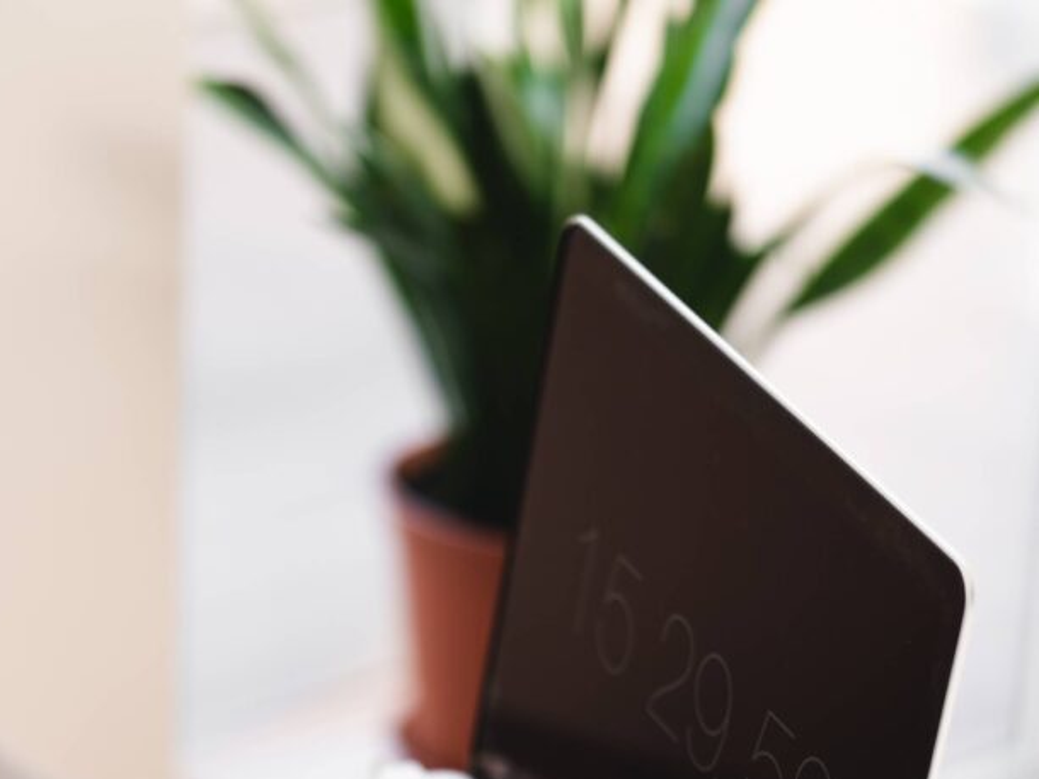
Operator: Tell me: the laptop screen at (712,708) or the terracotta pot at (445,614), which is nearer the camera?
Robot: the laptop screen
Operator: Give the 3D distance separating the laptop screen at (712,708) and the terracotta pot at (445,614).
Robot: 0.80m
